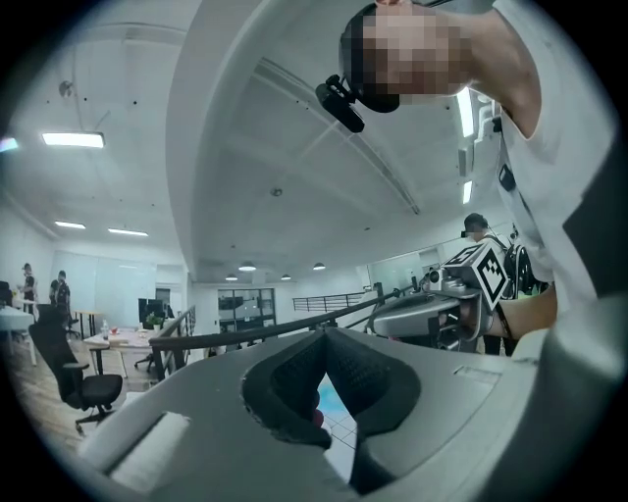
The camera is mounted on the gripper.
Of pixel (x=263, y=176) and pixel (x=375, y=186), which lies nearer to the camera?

pixel (x=263, y=176)

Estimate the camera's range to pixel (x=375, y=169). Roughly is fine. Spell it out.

two hundred fifty-four centimetres

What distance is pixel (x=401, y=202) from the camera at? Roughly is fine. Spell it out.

three hundred ninety-four centimetres

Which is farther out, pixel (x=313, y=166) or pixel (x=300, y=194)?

pixel (x=300, y=194)

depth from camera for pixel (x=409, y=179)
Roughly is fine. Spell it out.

two hundred ninety-six centimetres

